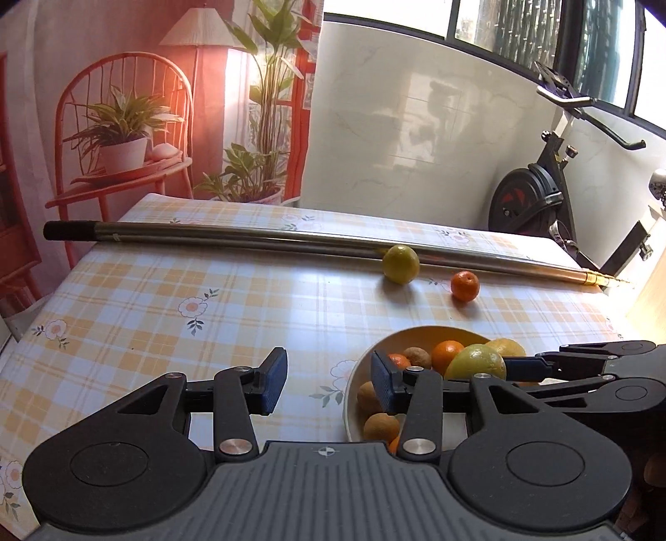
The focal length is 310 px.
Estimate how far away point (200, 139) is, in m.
0.822
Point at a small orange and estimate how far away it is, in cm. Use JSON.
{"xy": [464, 286], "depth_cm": 36.0}
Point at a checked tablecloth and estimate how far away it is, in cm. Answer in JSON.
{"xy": [166, 300], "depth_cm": 30.7}
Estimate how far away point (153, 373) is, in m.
0.235
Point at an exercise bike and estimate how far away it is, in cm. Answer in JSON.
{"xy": [541, 195], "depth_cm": 104.2}
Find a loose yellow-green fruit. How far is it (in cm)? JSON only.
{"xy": [400, 264], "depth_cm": 36.7}
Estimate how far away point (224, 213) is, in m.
0.482
